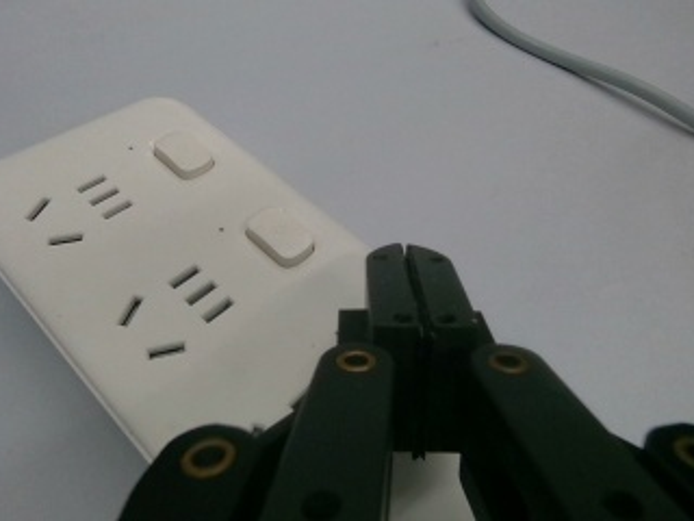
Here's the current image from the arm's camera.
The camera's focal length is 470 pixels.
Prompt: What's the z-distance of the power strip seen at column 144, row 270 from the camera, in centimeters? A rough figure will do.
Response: Close to 11 centimeters.

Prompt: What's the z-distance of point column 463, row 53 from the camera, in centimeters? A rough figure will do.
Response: Close to 25 centimeters.

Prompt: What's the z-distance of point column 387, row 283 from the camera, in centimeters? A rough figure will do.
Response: Close to 9 centimeters.

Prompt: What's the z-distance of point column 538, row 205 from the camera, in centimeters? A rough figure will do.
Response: Close to 18 centimeters.

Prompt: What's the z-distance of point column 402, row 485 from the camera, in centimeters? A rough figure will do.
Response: Close to 9 centimeters.

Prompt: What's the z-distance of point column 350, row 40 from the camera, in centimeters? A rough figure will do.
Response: Close to 24 centimeters.

